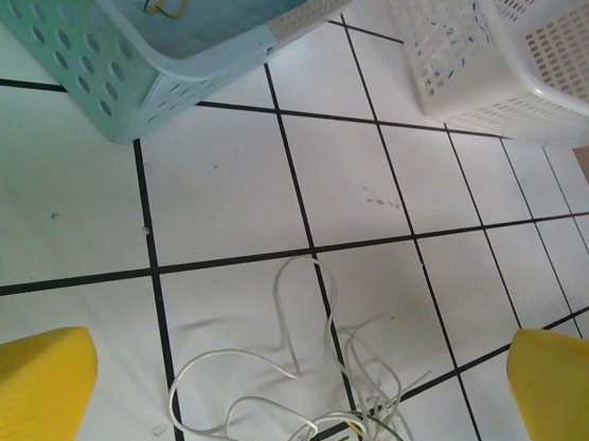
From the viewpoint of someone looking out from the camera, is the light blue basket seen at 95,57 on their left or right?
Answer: left
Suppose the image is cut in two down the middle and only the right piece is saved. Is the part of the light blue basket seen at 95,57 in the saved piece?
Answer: no
